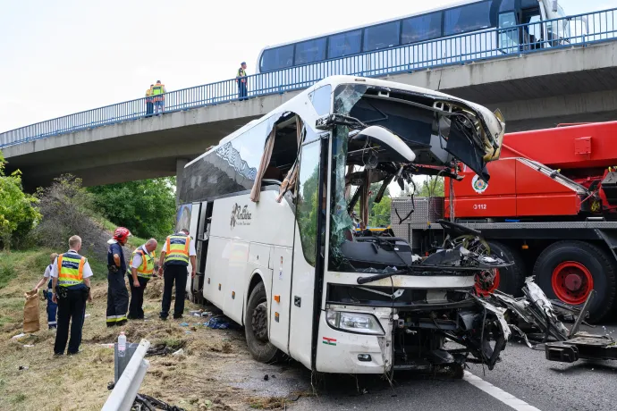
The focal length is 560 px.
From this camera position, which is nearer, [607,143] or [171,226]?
[607,143]

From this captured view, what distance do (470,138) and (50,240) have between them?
22250mm

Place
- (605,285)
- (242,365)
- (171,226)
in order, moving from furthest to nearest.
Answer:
1. (171,226)
2. (605,285)
3. (242,365)

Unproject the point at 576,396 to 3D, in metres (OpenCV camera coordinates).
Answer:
(2.51, 1.79, 5.30)

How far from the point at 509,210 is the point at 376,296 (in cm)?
591

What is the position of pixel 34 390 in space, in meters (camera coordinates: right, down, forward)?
(-2.89, 1.95, 5.96)

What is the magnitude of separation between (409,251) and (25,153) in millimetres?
27986

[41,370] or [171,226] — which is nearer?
[41,370]

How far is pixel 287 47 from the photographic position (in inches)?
931

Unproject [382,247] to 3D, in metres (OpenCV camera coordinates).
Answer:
(0.68, 0.39, 5.24)

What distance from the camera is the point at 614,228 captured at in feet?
28.8

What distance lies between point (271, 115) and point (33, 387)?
4104 mm

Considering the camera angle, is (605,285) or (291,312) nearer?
(291,312)

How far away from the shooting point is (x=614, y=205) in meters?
9.16

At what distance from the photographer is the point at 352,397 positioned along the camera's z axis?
5344 mm

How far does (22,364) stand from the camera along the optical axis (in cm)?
761

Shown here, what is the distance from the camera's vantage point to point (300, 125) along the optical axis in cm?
607

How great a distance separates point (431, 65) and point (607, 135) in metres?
7.16

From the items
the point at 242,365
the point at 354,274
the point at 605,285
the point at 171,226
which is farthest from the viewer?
the point at 171,226

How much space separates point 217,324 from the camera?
9.22 m

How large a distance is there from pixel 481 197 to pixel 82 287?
274 inches

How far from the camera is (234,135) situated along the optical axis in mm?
9273

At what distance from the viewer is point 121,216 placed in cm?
4216
